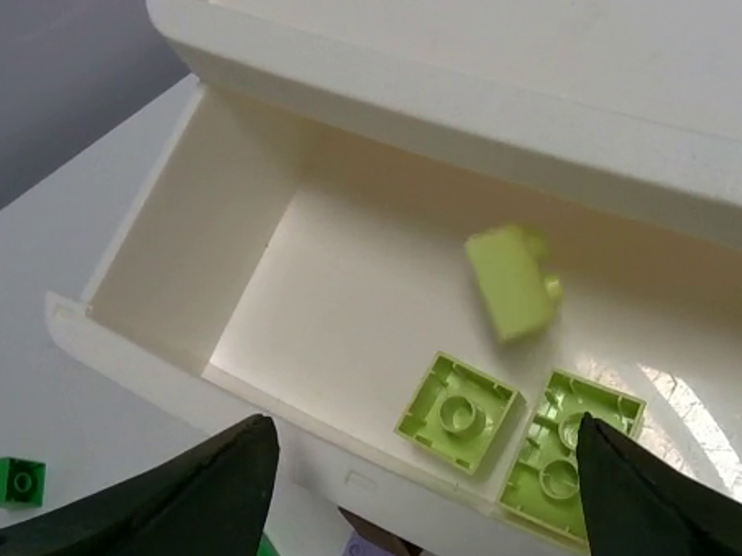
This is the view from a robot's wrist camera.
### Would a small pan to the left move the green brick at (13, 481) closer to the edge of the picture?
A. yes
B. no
B

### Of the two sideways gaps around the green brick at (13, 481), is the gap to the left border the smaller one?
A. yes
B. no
A

